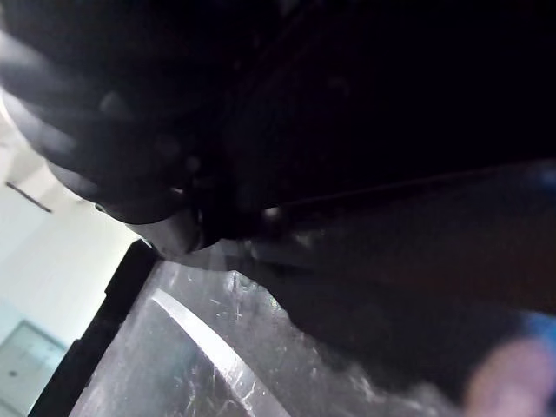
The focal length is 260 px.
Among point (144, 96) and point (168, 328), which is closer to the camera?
point (144, 96)

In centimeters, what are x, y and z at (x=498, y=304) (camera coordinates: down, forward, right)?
(1.4, 4.1, 3.6)

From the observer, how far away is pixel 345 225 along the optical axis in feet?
0.202

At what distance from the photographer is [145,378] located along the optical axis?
111 mm

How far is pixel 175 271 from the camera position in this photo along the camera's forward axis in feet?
0.430

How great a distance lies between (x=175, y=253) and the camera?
0.080m

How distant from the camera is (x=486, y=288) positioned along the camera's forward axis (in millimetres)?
43

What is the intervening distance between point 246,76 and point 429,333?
6.4 cm

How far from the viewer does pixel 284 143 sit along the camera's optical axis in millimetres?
69

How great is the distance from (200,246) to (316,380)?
1.93 inches

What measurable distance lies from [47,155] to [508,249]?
79 millimetres

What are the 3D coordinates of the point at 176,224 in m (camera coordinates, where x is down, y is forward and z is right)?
(0.002, 0.070, -0.025)

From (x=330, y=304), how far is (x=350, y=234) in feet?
0.056

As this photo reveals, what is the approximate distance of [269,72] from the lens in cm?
6.1

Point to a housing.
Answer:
(217, 347)

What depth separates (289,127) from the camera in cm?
6.6

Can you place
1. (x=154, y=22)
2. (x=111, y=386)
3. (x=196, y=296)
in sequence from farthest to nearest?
(x=111, y=386), (x=196, y=296), (x=154, y=22)
